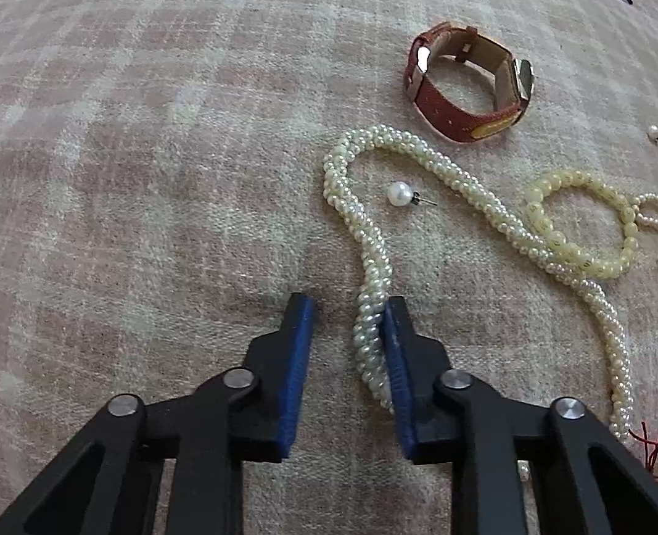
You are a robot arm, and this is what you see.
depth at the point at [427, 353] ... 91 mm
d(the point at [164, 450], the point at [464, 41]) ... 195 mm
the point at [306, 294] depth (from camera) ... 121 mm
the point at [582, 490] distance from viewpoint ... 45 mm
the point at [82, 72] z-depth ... 136 mm
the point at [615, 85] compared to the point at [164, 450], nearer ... the point at [164, 450]
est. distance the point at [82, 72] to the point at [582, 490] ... 225 mm
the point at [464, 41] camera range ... 149 mm
